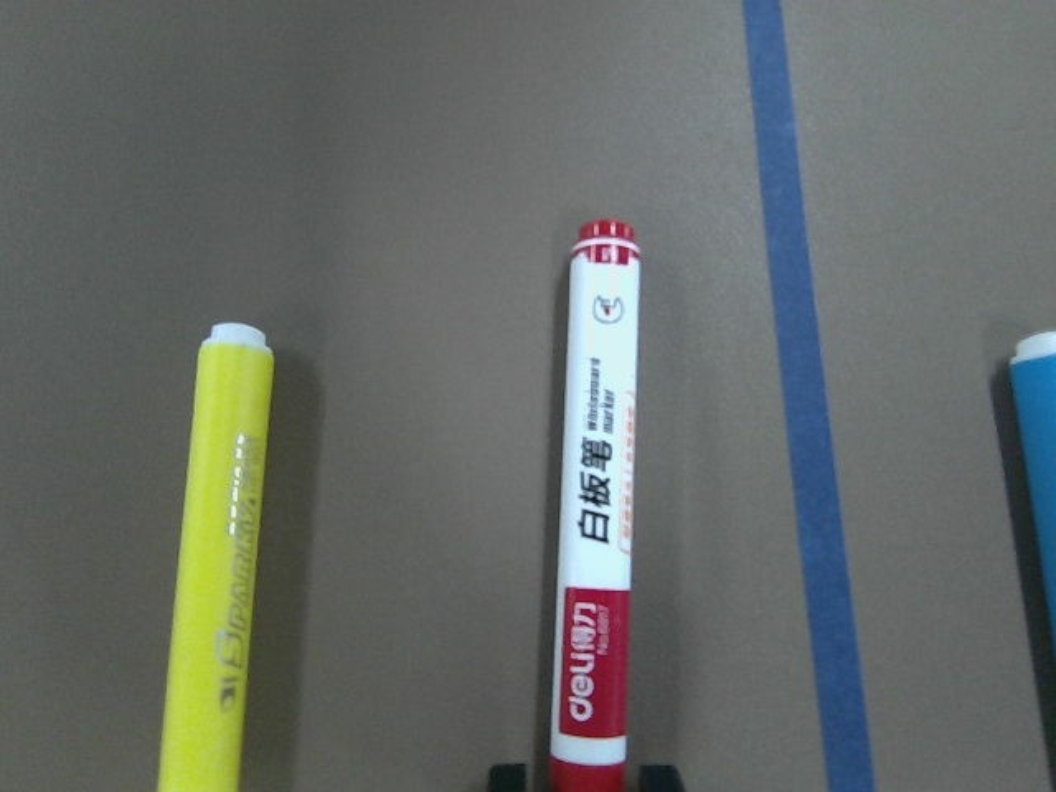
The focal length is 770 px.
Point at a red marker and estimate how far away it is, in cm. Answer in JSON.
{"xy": [598, 513], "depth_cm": 15.7}
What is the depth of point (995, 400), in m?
0.176
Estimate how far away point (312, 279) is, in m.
0.181
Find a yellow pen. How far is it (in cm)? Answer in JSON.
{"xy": [223, 563], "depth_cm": 15.5}
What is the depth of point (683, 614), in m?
0.167
